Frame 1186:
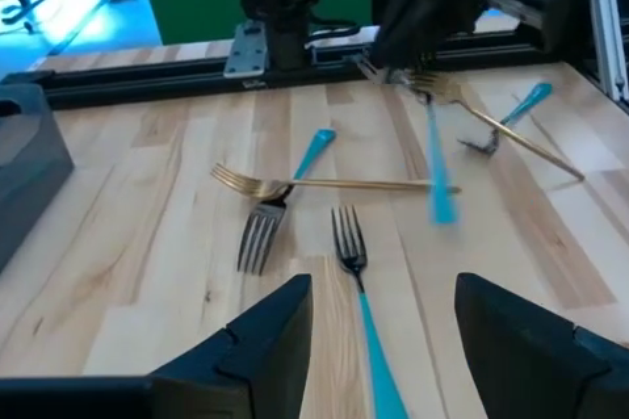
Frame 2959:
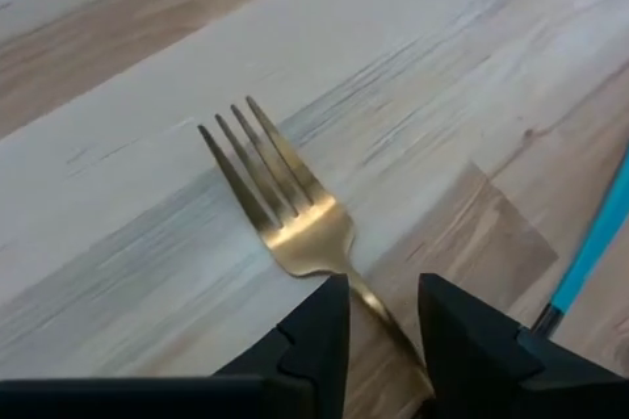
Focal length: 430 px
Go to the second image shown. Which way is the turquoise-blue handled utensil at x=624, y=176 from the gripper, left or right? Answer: right
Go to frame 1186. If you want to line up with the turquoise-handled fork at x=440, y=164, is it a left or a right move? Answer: right
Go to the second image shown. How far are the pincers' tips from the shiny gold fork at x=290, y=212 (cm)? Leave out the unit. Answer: 3.8
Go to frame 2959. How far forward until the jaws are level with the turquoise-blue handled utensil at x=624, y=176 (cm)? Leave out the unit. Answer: 4.3
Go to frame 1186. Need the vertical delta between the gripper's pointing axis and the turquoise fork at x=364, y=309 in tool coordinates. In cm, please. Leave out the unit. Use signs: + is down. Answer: 9.9
